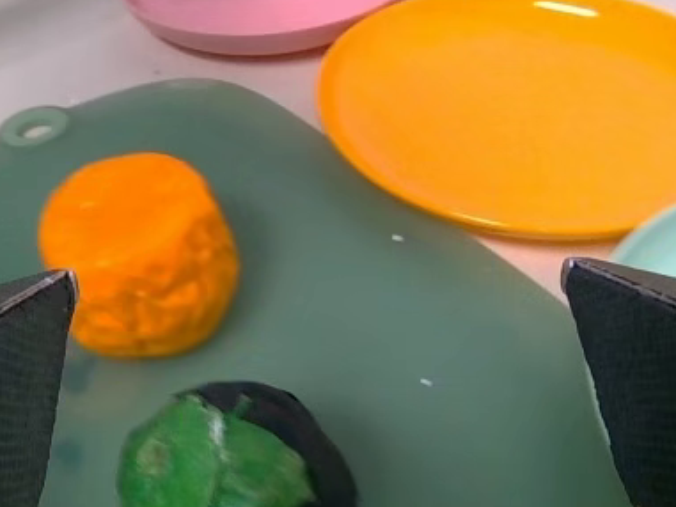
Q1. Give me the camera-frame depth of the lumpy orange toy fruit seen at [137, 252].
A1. 21.1cm

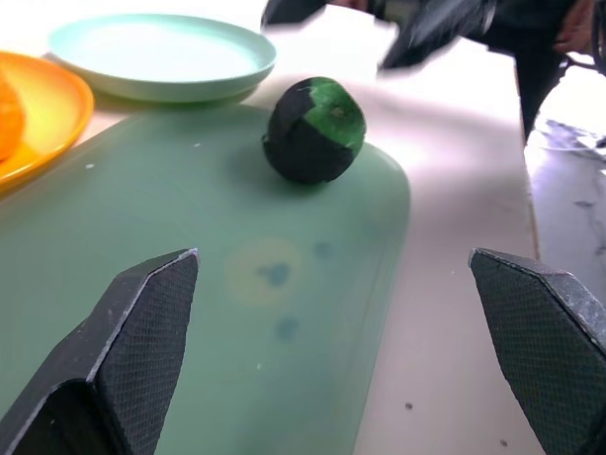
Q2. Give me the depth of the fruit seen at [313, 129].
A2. 21.5cm

